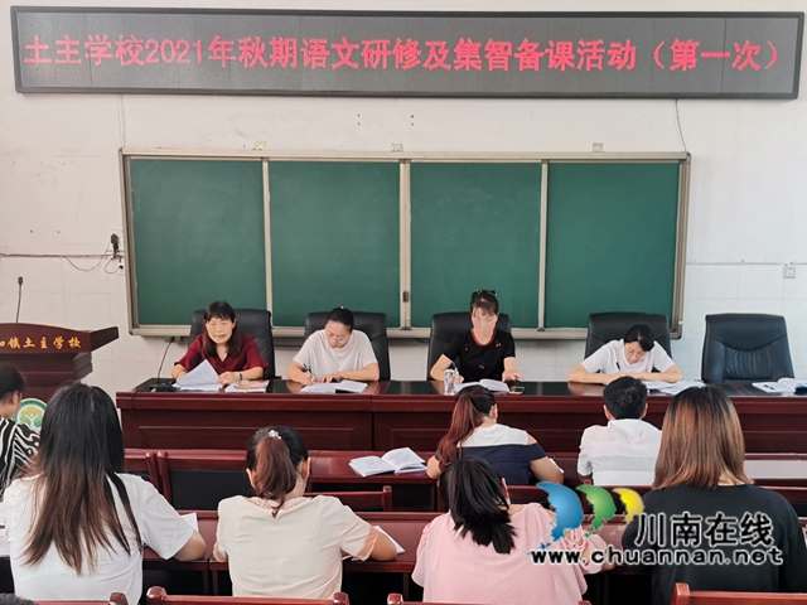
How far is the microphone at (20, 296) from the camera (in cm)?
372.0
